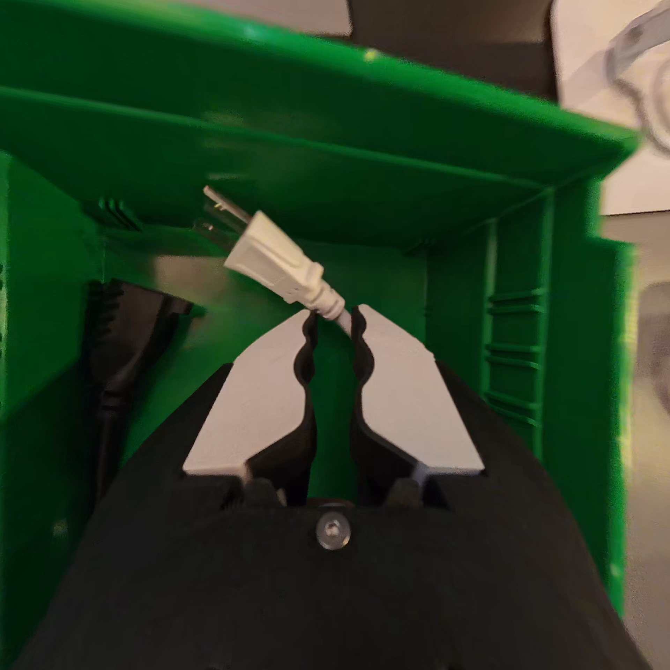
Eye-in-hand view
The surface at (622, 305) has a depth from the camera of 9.0 centimeters.
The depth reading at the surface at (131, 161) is 9.6 centimeters.
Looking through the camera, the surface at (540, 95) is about 20.2 centimeters away.
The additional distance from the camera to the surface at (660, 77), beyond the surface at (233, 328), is 5.4 centimeters.
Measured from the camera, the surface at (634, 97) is 21.6 centimeters away.
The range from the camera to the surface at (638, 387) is 22.9 centimeters.
